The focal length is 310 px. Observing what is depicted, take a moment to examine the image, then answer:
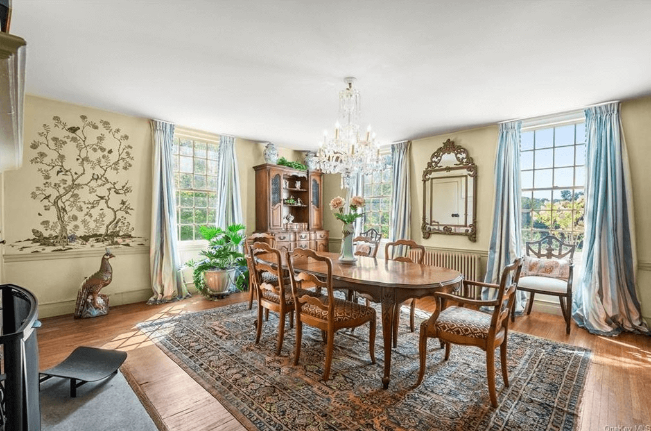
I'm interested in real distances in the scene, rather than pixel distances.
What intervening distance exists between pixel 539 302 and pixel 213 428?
4315mm

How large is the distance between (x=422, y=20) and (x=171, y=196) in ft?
13.0

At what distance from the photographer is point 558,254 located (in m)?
4.00

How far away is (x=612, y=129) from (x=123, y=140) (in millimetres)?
6194

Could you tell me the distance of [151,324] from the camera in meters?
3.57

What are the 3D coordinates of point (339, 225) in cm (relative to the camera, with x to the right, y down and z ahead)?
(29, 21, 645)

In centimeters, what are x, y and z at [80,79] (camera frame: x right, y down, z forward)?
(-247, -137, 310)

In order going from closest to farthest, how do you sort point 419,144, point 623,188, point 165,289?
point 623,188
point 165,289
point 419,144

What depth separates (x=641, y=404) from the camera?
2.11m

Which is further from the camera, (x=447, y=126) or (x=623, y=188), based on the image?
(x=447, y=126)

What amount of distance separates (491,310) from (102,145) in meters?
5.74

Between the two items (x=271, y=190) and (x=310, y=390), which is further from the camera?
(x=271, y=190)

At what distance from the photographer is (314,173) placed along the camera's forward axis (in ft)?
20.4

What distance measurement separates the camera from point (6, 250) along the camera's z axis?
11.6 ft

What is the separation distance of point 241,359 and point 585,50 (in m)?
3.81

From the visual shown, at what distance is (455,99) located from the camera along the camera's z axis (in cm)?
349

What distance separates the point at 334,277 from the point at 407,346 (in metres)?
1.15

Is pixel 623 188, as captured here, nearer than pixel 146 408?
No

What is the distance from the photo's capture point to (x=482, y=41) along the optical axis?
234 cm

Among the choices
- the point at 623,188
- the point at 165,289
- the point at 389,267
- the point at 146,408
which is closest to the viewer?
the point at 146,408

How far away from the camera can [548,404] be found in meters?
2.10

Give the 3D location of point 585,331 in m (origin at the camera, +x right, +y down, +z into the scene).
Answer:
(2.95, 1.32, 3.49)

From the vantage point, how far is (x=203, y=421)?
1.92m
